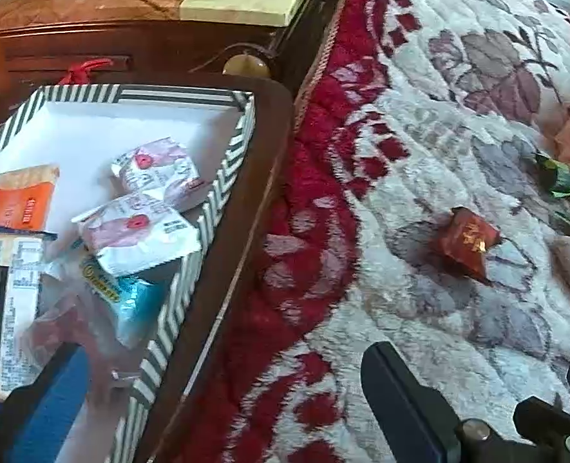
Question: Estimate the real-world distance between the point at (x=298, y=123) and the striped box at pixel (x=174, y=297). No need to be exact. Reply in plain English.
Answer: Best guess: 27 cm.

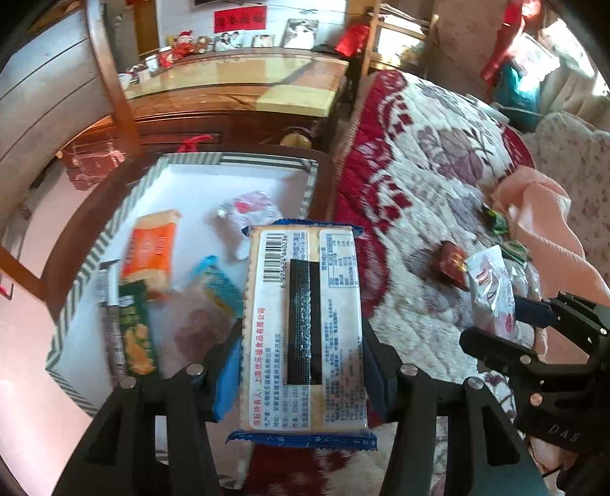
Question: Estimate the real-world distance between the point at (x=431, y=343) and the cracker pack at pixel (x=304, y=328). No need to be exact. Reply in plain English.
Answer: Best guess: 17 cm.

